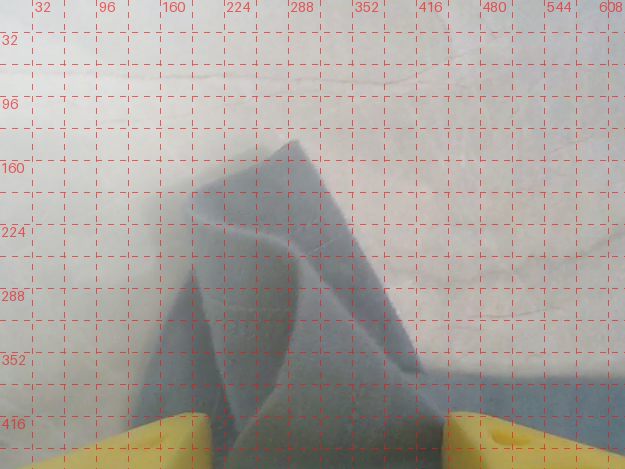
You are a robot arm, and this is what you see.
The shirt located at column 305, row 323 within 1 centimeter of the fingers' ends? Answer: No
